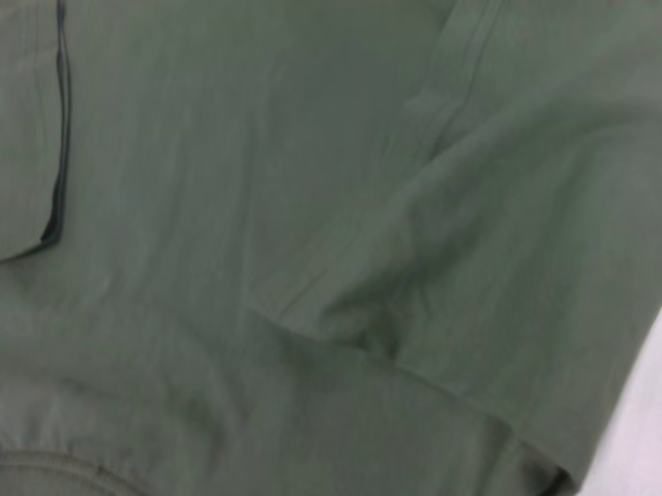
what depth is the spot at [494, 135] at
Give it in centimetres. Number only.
24.8

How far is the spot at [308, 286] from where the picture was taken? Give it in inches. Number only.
10.2

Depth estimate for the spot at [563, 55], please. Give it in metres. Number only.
0.248

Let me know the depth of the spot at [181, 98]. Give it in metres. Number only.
0.333

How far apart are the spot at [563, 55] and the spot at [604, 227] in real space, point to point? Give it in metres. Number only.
0.078

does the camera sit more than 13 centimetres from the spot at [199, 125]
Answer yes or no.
Yes.

